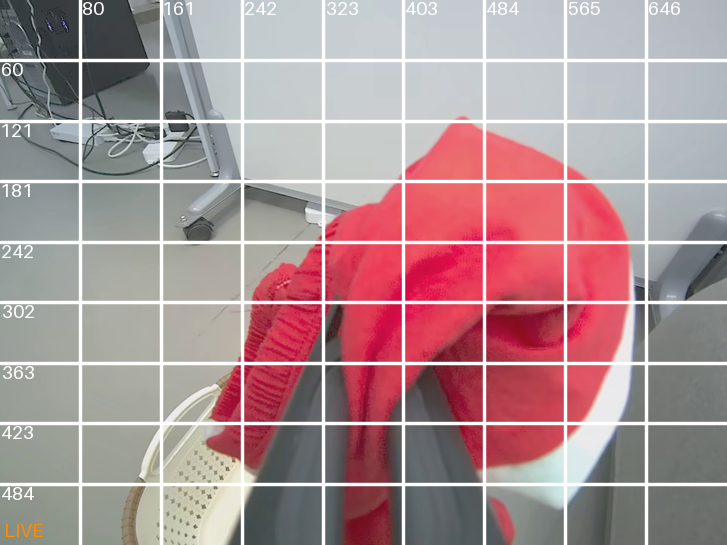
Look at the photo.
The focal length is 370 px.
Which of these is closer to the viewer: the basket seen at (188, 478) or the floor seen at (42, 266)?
the basket
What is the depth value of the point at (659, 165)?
51.8 centimeters
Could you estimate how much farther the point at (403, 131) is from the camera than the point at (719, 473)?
41.4 centimeters
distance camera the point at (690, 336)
34.9 centimeters
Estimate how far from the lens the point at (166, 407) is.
58.1 centimeters
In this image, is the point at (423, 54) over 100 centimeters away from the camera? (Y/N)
N
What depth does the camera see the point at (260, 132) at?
79.6 centimeters
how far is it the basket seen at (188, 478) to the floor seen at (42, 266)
69.4 centimeters
